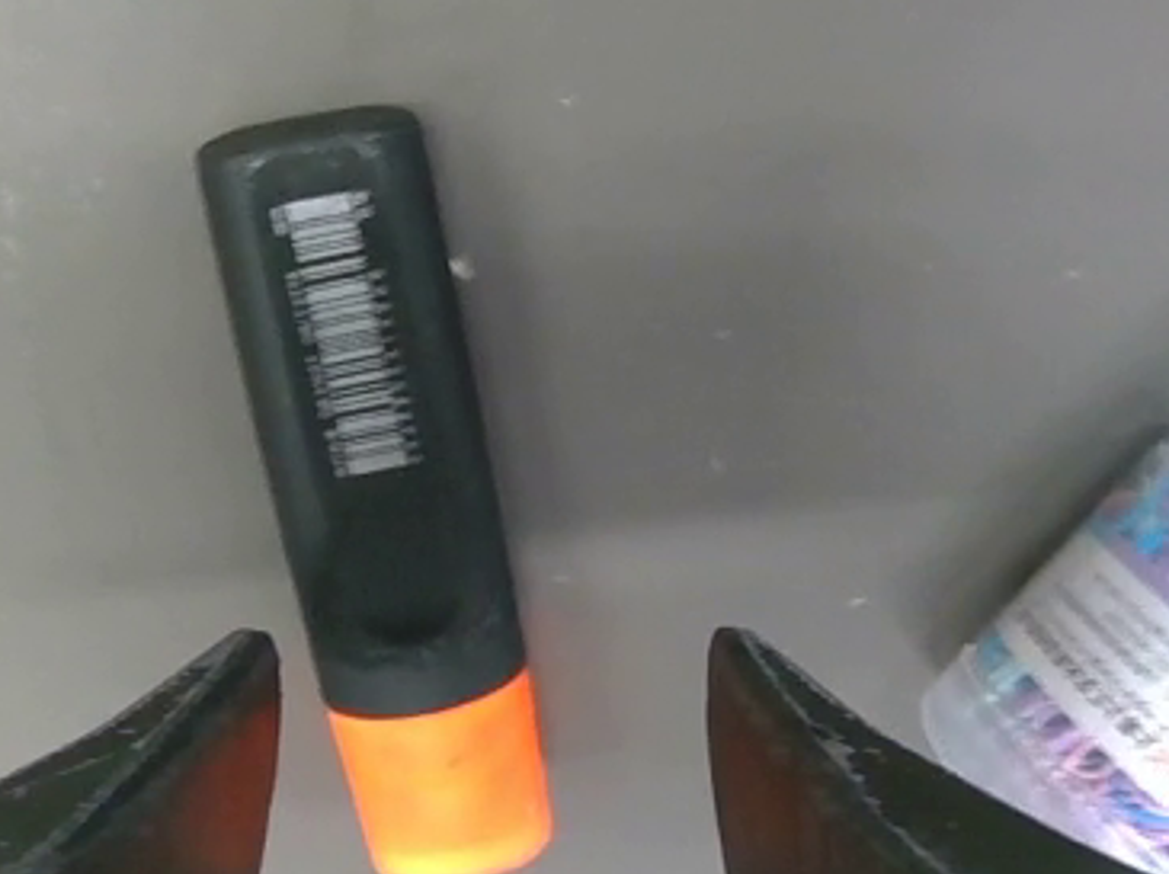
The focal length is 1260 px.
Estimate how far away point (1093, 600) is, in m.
0.16
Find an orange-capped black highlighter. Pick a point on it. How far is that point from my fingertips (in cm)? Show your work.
Where the fingertips would meet: at (490, 664), depth ≈ 14.9 cm
Orange-capped black highlighter: at (369, 517), depth ≈ 14.7 cm
Forward = object depth − fingertip depth = 14.7 − 14.9 = -0.2 cm
Right of the fingertips ≈ -1.4 cm
Down from the fingertips ≈ -1.7 cm
Total distance = √(forward² + right² + down²) = √((-0.2)² + (-1.4)² + (-1.7)²) = 2.2 cm
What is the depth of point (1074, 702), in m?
0.15
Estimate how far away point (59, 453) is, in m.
0.15
